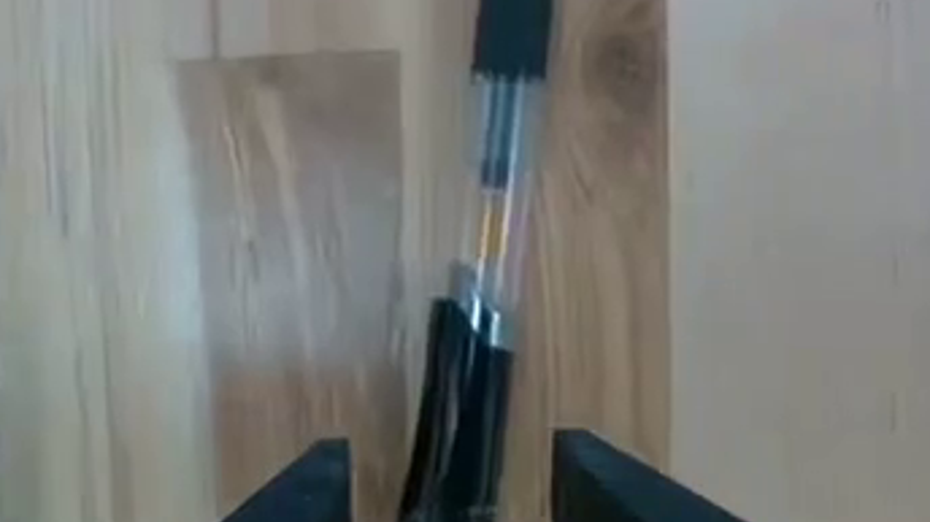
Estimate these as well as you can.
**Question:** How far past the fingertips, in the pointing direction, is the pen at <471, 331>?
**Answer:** 1.5 in

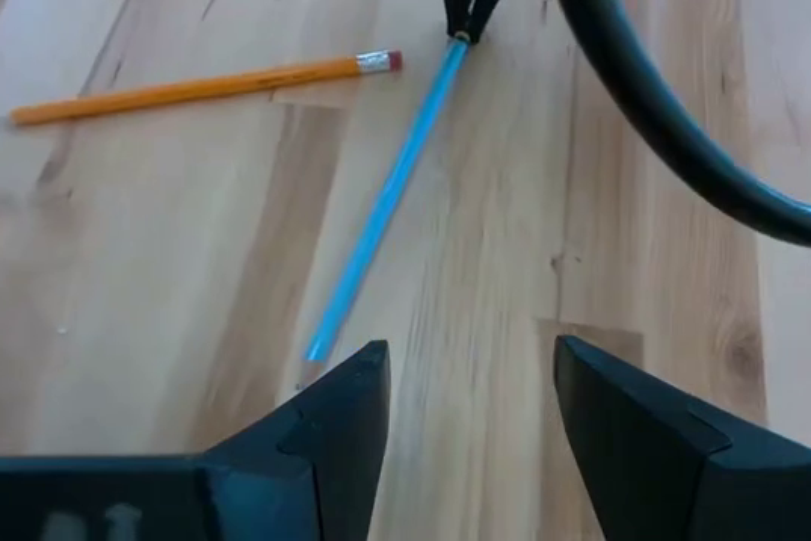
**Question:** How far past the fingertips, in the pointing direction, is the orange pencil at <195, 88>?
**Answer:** 5.6 in

